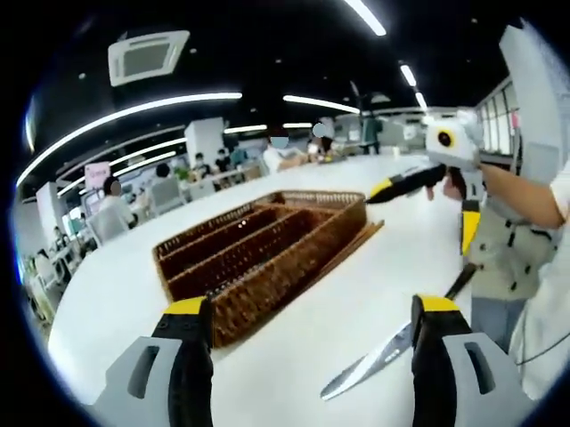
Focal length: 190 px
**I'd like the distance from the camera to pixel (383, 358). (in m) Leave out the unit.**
0.108

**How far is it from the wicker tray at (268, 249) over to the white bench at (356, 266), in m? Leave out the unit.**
0.131

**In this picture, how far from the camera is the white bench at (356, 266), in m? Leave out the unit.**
0.230

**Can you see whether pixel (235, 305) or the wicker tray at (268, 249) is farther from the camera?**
wicker tray at (268, 249)

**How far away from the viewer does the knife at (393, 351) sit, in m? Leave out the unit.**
0.111

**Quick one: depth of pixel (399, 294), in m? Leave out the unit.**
0.168

